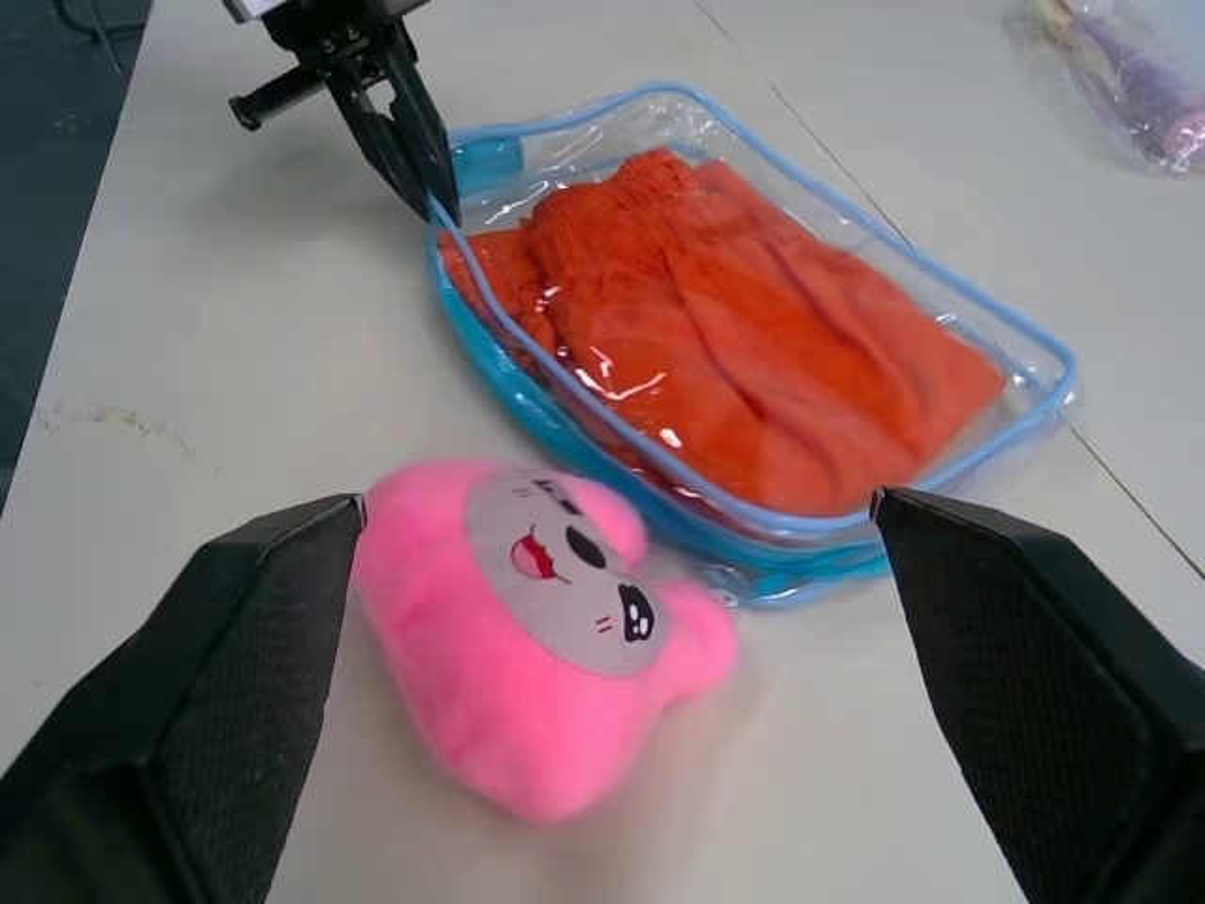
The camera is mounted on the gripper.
Edge to edge, how wide is the pink toy (mm)? Roughly is fine. Number only. -> 93
Tell me the distance from the camera to the pink toy. (in mm) Roughly is fine. Number only. -> 163
